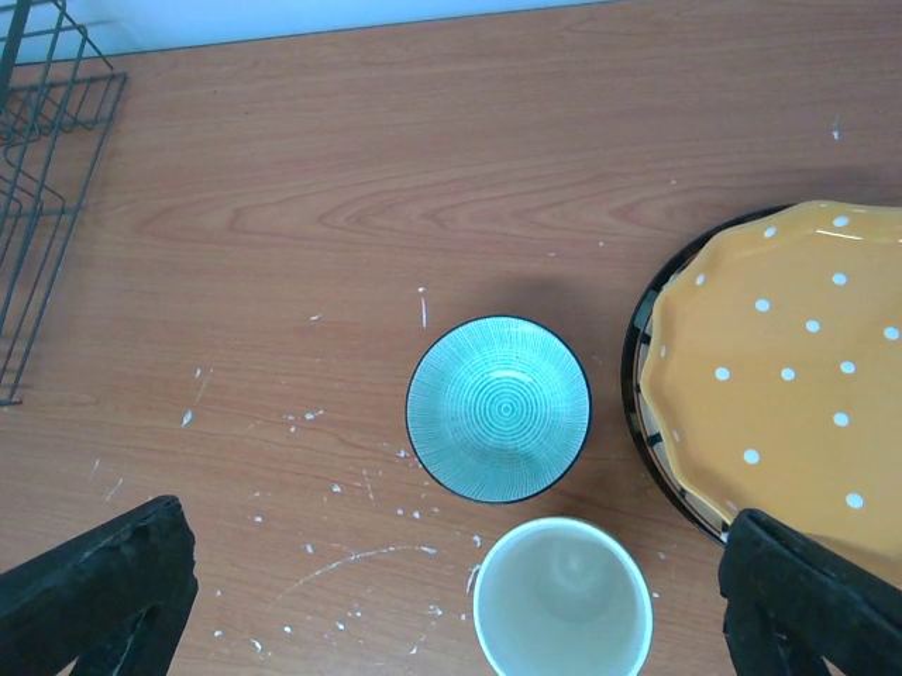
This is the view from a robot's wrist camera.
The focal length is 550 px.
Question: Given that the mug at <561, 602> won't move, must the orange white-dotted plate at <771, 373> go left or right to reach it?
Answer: left

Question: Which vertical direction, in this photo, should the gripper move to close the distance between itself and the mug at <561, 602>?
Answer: down

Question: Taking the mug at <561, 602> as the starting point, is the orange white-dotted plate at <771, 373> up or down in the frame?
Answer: up

